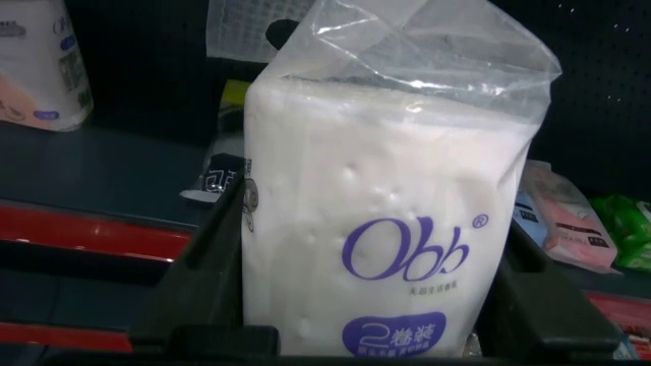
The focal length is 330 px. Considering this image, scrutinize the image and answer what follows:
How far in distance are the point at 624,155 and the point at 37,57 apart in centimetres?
96.7

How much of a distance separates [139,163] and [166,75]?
0.623 feet

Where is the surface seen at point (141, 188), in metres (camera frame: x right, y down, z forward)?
(-0.216, 0.006, 0.394)

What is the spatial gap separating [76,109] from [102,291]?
0.45 m

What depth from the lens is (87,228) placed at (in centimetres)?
36.1

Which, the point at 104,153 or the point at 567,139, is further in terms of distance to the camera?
the point at 567,139

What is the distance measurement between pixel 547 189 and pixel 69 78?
0.69m

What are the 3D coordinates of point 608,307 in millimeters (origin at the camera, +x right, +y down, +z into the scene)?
(420, 182, 480)

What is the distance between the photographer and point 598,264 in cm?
47.8

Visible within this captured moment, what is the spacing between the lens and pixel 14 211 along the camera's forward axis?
0.35m

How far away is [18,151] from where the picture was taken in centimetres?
38.4

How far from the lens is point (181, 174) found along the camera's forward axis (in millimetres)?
419

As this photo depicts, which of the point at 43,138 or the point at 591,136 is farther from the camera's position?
the point at 591,136

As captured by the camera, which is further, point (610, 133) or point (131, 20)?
point (610, 133)

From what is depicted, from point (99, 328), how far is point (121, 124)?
1.470 feet

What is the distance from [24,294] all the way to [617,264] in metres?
1.06

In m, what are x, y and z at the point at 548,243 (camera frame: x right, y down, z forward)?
(0.315, 0.083, 0.456)

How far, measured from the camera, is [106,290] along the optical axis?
0.69 meters

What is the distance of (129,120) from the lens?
0.45 metres

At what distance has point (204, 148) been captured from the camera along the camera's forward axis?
455 millimetres

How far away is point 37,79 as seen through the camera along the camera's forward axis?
0.36 m
